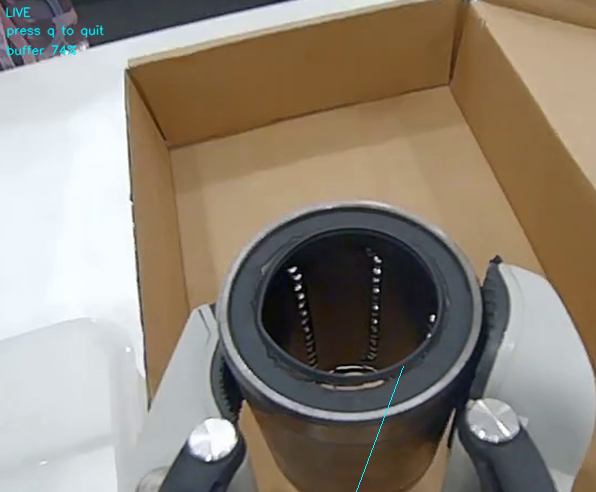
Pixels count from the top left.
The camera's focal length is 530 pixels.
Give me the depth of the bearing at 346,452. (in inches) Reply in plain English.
I'd estimate 4.0 inches.
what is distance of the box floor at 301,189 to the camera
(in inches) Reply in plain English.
Somewhere near 13.5 inches.
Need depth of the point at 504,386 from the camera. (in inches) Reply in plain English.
It's about 3.6 inches away.
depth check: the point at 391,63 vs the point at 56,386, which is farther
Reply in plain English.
The point at 391,63 is further away.
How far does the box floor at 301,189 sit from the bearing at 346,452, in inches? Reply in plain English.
~9.9 inches
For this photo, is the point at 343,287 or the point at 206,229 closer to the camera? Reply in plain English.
The point at 343,287 is nearer.
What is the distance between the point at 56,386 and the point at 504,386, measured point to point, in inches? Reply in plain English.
Around 7.5 inches, point to point.
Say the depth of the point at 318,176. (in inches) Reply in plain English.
Somewhere near 13.6 inches.
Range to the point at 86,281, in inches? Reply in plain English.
The depth is 13.2 inches.
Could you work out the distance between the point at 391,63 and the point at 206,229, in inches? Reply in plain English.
The distance is about 6.4 inches.
